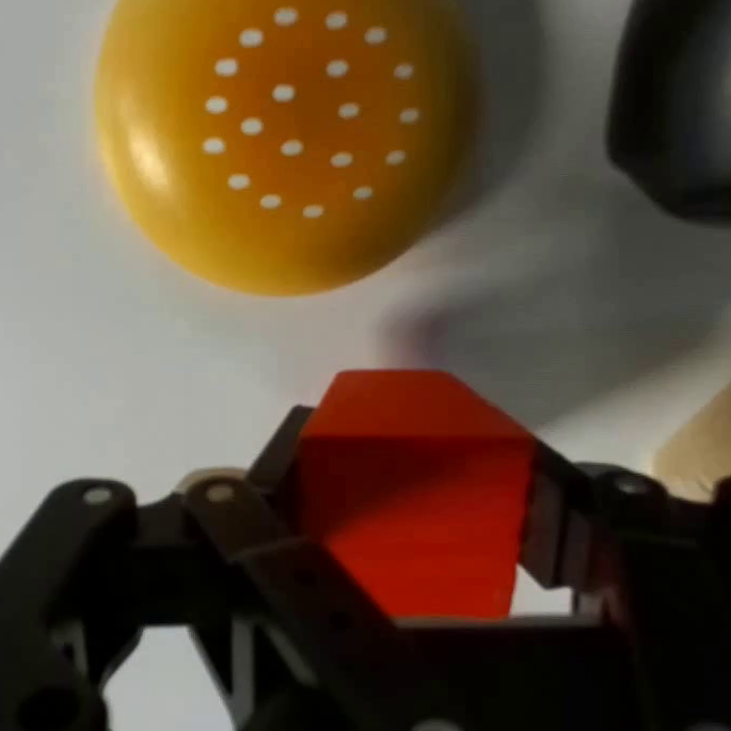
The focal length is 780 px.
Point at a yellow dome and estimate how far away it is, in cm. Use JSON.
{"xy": [285, 122], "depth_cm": 13.1}
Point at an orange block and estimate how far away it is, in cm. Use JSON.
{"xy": [414, 550], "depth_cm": 14.8}
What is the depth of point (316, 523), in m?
0.148
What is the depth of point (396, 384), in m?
0.169
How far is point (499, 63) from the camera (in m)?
0.149
